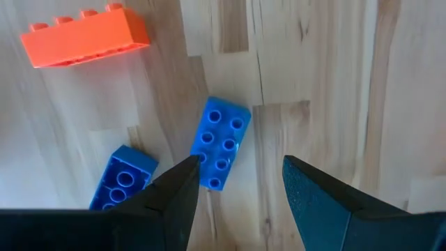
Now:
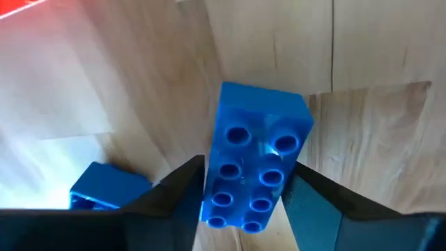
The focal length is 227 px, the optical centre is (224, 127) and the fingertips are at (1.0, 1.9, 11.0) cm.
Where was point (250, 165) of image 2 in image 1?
[218, 136]
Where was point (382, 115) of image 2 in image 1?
[291, 119]
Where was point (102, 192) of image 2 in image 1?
[130, 159]
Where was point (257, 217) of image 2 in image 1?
[218, 175]
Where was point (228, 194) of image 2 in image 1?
[204, 154]
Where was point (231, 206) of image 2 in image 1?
[204, 163]
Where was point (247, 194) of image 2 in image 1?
[215, 156]
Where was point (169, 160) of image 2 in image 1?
[171, 146]
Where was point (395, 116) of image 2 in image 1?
[298, 119]
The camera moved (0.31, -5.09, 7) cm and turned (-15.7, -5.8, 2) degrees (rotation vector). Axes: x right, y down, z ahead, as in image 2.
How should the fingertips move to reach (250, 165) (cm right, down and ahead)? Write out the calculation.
Same point in image 1: (218, 136)
Lens distortion: small
Without the rotation = (218, 136) rotated by (15.7, 5.8, -2) degrees = (241, 72)
Parallax in y = 72 - 165 = -93 px
Pixels from centre = 72 - 127 = -55 px
Depth = (focal length * move down - pixels from centre * move ahead) / parallax = (227 * (-5.09) - (-55) * 7) / (-93) = (-1155.43 - (-385)) / (-93) = -770.43 / (-93) = 8.3 cm
Right of the camera = (x - centre x) * depth / focal length = (250 - 224) * 8.3 / 227 = 1.0 cm
Down from the camera = (y - centre y) * depth / focal length = (165 - 127) * 8.3 / 227 = 1.4 cm
From the fingertips = (right, down, depth) - fingertips = (1.0, 1.4, 8.3) - (1.0, 1.9, 11.0) = (0.0, -0.5, -2.7) cm
If I closed now, would that point be between the fingertips? maybe
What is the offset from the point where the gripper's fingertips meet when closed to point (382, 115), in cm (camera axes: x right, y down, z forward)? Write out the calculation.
Same point in image 1: (291, 119)
Lens distortion: small
Without the rotation = (291, 119) rotated by (15.7, 5.8, -2) degrees = (320, 50)
Parallax in y = 50 - 115 = -65 px
Pixels from centre = 50 - 127 = -77 px
Depth = (focal length * move down - pixels from centre * move ahead) / parallax = (227 * (-5.09) - (-77) * 7) / (-65) = (-1155.43 - (-539)) / (-65) = -616.43 / (-65) = 9.5 cm
Right of the camera: about 6.8 cm
Down from the camera: about -0.5 cm
From the fingertips = (right, down, depth) - fingertips = (6.8, -0.5, 9.5) - (1.0, 1.9, 11.0) = (5.8, -2.4, -1.5) cm
If I closed now, would that point be between the fingertips? no
